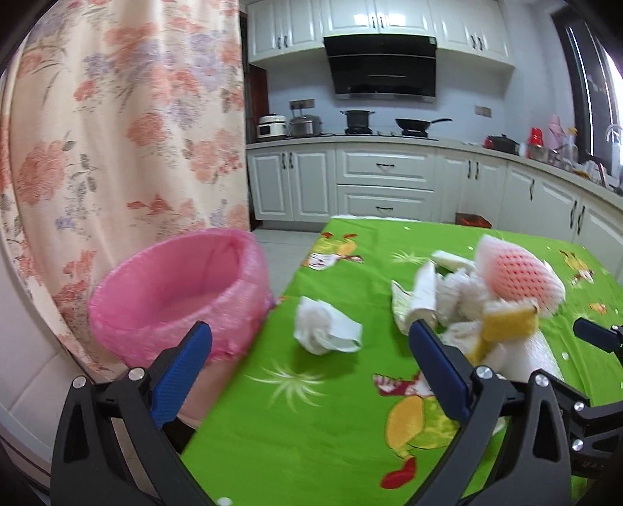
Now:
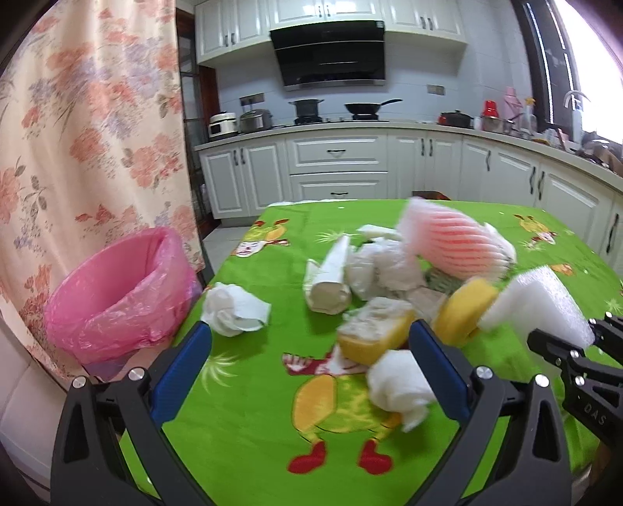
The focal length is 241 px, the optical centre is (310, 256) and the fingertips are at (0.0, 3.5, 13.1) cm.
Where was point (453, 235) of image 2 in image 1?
[520, 271]
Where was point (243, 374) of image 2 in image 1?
[333, 394]
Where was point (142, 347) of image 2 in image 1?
[218, 360]
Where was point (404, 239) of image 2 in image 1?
[476, 269]
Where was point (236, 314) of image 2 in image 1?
[330, 333]
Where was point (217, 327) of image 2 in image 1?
[308, 345]
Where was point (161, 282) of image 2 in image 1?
[249, 293]
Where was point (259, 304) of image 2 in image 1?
[351, 324]
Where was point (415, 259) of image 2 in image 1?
[494, 293]
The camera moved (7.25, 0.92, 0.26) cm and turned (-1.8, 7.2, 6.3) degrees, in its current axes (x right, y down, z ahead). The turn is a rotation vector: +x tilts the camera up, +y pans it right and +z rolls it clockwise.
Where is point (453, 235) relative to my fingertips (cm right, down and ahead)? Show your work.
Same point in image 1: (520, 271)
Lens distortion: too large to triangulate
Depth by eye: about 19.1 cm
Right of the camera: about 13.0 cm
Down from the camera: about -1.9 cm
Offset = (right, down, depth) - fingertips = (13.0, -1.9, 19.1) - (0.0, 3.5, 13.1) = (13.0, -5.4, 6.0) cm
Would the fingertips close on that exact spot? no
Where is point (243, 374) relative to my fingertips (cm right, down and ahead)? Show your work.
Same point in image 1: (333, 394)
Lens distortion: too large to triangulate
Depth by eye: about 19.9 cm
Right of the camera: about -6.3 cm
Down from the camera: about 11.0 cm
Offset = (right, down, depth) - fingertips = (-6.3, 11.0, 19.9) - (0.0, 3.5, 13.1) = (-6.3, 7.5, 6.8) cm
Would the fingertips close on that exact spot? no
